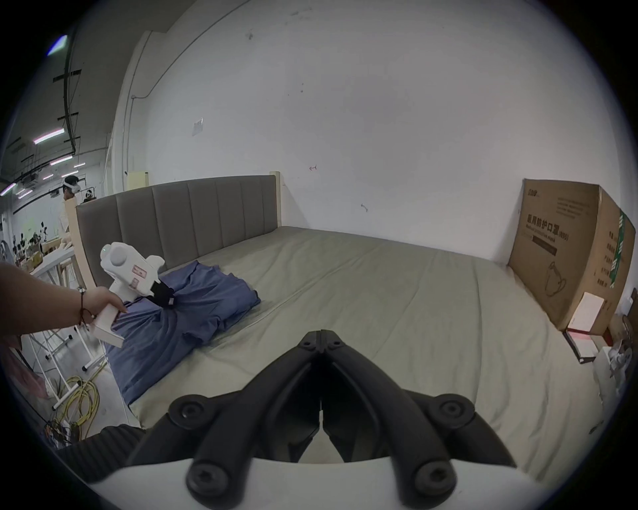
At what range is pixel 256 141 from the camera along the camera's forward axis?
1.20 metres

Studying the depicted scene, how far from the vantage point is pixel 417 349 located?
32.4cm

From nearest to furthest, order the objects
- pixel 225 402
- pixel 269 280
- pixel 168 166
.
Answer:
pixel 225 402 < pixel 269 280 < pixel 168 166

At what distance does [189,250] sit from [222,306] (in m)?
0.50

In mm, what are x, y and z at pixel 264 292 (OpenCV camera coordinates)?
(-158, 107, 524)

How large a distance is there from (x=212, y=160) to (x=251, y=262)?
1.41m

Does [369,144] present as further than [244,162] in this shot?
No

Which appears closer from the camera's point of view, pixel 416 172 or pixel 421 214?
pixel 416 172

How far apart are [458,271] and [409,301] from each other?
383mm

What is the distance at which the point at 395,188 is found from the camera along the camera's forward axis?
3.049ft

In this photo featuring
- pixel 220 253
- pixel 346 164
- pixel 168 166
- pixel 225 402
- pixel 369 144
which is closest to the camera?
pixel 225 402

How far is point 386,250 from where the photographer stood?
865 millimetres

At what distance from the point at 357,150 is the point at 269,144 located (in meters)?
0.64

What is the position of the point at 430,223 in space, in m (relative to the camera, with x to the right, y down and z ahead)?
(0.606, -0.172, 0.905)

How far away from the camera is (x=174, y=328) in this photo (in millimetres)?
306

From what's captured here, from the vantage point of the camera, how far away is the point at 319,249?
86.3 centimetres

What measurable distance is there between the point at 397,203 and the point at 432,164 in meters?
0.29

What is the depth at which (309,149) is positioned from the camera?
3.477 ft

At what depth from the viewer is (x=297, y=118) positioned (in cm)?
100.9

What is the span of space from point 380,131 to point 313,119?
42.1 cm

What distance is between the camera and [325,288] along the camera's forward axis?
551 millimetres

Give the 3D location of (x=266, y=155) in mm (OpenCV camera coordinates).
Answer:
(-375, -717, 1203)

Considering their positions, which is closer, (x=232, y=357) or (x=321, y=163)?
(x=232, y=357)
